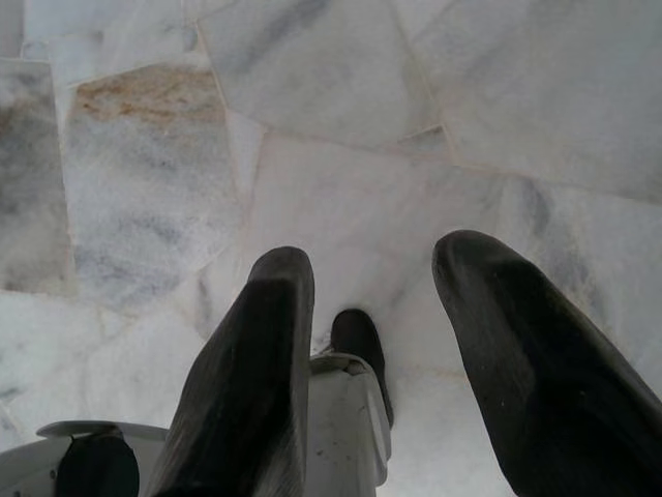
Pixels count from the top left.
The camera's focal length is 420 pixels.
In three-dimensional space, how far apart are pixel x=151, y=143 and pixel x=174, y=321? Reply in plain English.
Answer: Approximately 30.6 centimetres.
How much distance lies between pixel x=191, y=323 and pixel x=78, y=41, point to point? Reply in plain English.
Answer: That's roughly 54.8 centimetres.
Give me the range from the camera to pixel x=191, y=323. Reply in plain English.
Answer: 68.5 centimetres from the camera.
